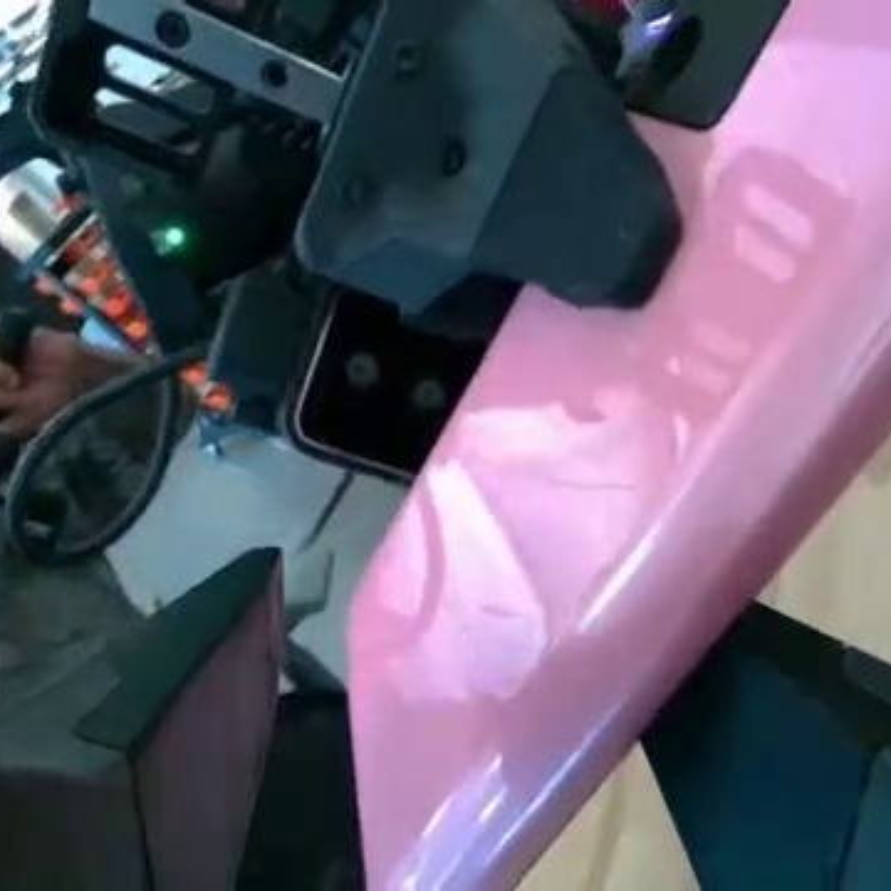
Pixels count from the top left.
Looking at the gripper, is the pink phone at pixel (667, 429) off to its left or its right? right
